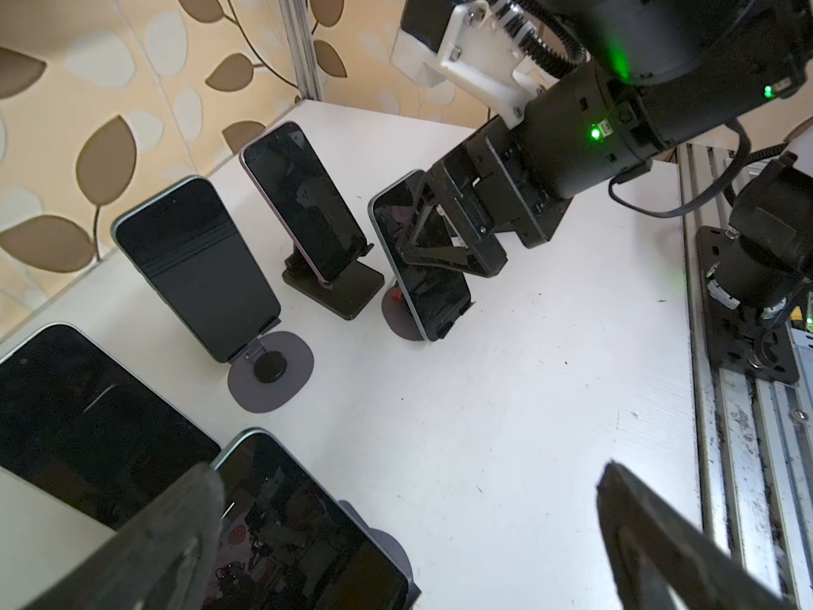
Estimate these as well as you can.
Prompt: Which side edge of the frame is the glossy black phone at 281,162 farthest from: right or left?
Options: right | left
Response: right

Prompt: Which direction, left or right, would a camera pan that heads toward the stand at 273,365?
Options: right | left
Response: left

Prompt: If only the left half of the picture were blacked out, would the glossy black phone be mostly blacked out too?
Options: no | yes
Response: yes

